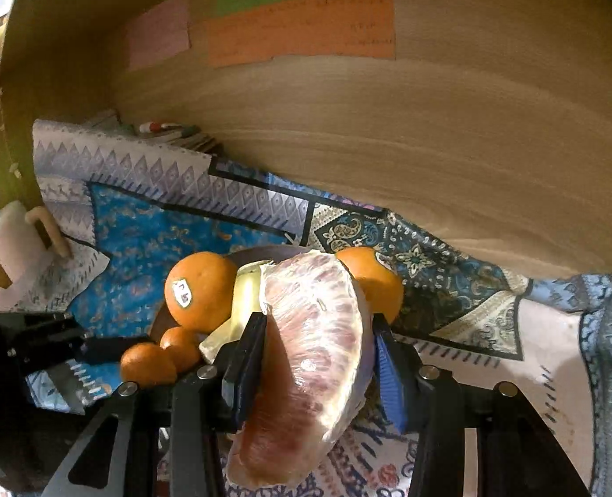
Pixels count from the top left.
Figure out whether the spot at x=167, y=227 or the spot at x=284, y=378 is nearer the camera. spot at x=284, y=378
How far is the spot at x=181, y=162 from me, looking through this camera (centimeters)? 24.2
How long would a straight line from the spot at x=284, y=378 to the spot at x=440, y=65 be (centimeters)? 23.2
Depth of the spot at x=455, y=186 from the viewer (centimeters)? 21.5
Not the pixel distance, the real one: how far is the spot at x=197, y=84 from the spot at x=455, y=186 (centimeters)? 30.8
